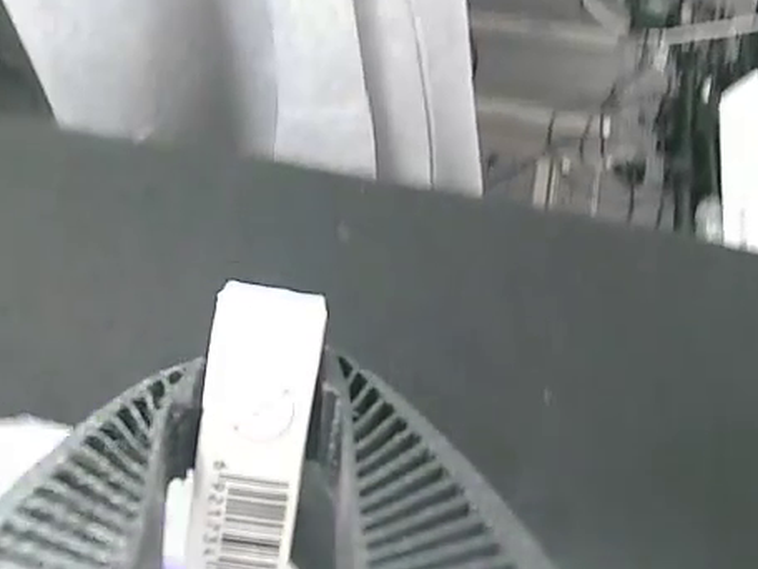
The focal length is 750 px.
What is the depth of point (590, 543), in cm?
31.6
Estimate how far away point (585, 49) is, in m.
1.518
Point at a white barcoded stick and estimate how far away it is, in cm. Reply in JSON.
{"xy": [245, 529], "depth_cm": 12.9}
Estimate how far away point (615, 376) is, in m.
0.351
